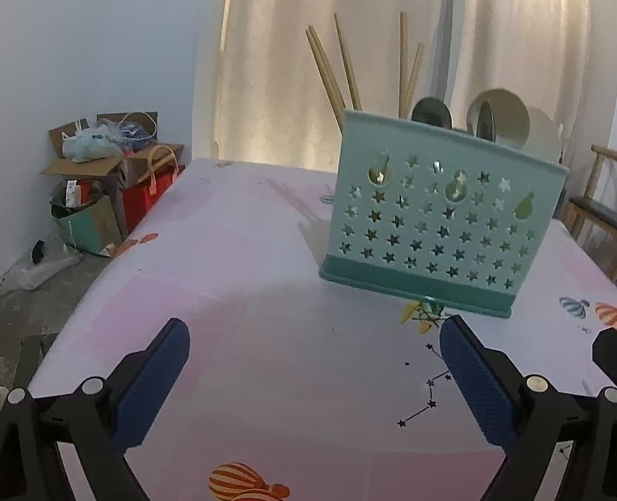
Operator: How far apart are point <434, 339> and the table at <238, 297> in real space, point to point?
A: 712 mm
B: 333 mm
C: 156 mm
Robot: C: 156 mm
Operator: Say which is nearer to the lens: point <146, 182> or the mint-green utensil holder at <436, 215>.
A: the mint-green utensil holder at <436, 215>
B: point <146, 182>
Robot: A: the mint-green utensil holder at <436, 215>
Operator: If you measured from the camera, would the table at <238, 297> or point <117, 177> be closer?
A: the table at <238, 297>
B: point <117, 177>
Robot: A: the table at <238, 297>
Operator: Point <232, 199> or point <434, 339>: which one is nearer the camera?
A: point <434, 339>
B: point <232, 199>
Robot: A: point <434, 339>
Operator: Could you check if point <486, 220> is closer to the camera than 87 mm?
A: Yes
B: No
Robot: B: No
